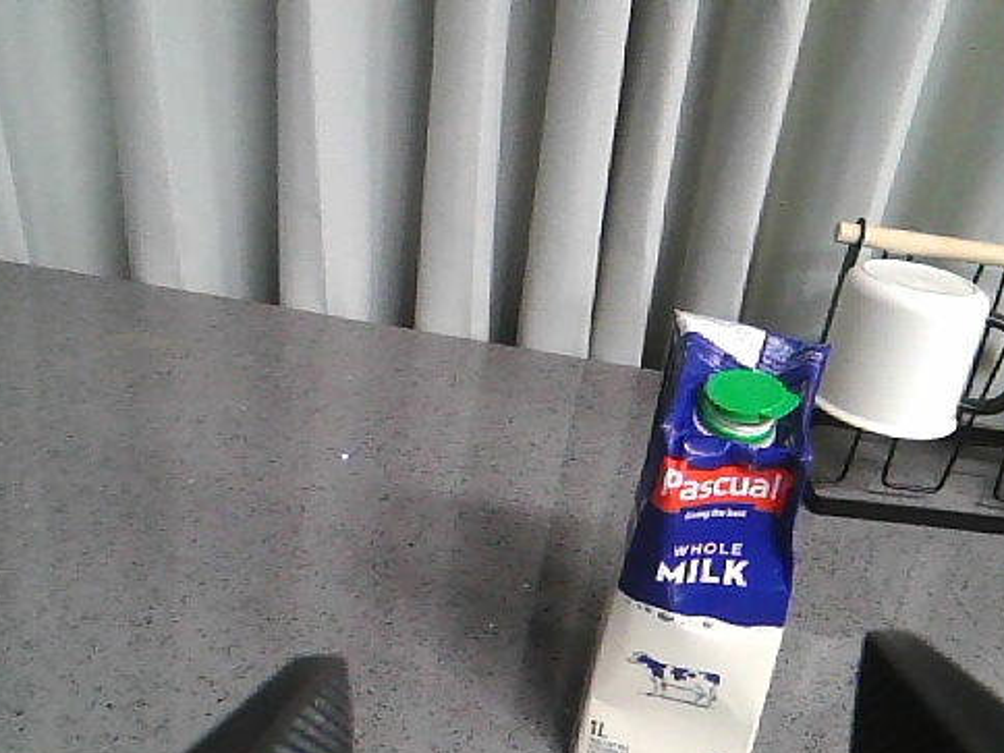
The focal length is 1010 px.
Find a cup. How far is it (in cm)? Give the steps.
Position in the image: (909, 322)
Opposite edges: (910, 438), (951, 271)
Size in the image = sqrt((951 - 910)^2 + (438 - 271)^2) = 172 px
Actual size ≈ 10.8 cm
Distance = focal length * actual size / size in the image = 1010 * 10.8 / 172 = 63.4 cm
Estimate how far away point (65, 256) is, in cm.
80.3
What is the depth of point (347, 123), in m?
0.732
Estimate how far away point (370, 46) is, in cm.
71.6
